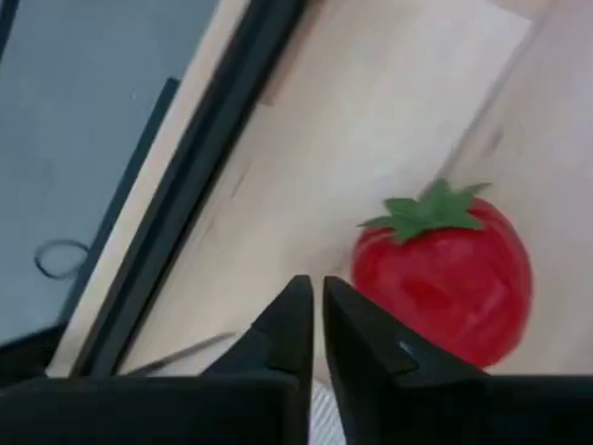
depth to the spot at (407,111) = 0.187 m
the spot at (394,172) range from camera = 0.190 m
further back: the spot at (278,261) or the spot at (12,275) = the spot at (12,275)
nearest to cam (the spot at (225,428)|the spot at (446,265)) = the spot at (225,428)
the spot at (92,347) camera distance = 0.230 m
